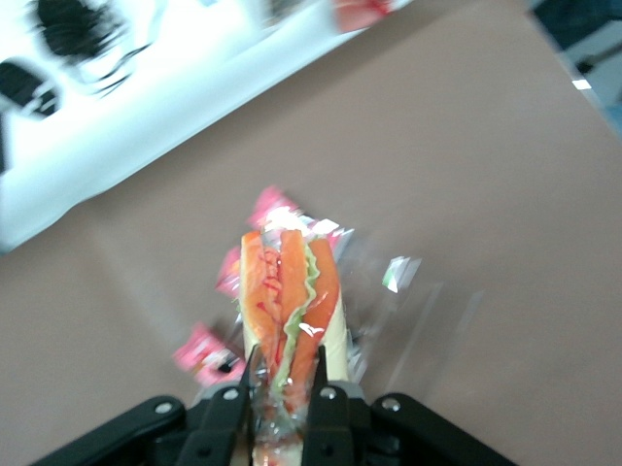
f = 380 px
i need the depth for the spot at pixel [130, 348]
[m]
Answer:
0.568 metres
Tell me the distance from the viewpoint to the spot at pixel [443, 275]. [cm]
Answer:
53.6 centimetres
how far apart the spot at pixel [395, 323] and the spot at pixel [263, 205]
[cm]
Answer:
25.0 centimetres
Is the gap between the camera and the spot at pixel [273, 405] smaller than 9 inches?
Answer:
yep
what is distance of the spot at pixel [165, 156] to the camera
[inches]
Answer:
23.4 inches
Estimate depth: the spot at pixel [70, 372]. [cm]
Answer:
57.3 centimetres
